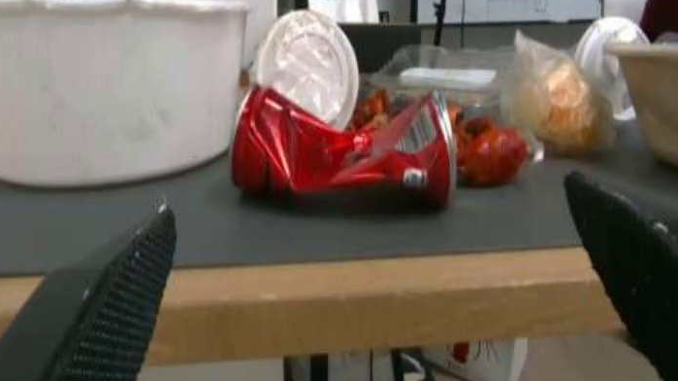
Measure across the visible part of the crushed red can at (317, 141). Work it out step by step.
Physical span: about 12.7 cm
Opposite edges: (234, 136), (455, 150)
Apparent span = sqrt((455 - 234)^2 + (150 - 136)^2) = 221 px
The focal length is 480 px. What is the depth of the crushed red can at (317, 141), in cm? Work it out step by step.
Distance = focal length * physical span / apparent span = 480 * 12.7 / 221 = 27.6 cm
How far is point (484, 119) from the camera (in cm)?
37.2
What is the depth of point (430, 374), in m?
1.31
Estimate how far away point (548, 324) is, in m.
0.21
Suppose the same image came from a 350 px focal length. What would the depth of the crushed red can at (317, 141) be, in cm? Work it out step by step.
Distance = focal length * physical span / apparent span = 350 * 12.7 / 221 = 20.1 cm
